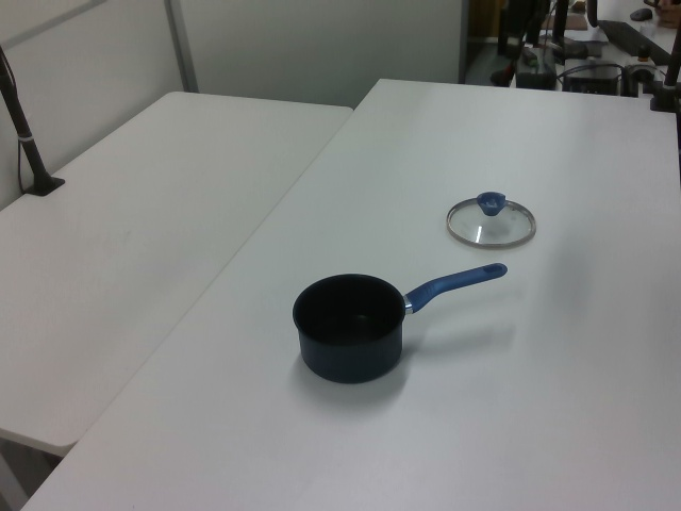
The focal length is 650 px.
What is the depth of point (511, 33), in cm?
99.6
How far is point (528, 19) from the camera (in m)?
1.004
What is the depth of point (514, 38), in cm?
101.4
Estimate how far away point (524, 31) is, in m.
1.007
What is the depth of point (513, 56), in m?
1.031
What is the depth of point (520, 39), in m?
1.017
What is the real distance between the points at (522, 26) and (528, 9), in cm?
2.7
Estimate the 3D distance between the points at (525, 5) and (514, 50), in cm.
7.3
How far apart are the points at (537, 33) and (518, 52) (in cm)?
9.3
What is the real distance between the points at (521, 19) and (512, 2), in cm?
2.9
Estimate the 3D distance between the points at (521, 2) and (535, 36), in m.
0.138
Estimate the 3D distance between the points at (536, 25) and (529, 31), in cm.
1.6
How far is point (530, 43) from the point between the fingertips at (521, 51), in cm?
4.4
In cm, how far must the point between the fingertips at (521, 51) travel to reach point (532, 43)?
4.4
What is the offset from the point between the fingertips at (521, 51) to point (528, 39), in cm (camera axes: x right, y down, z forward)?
1.9, -2.9, 2.9
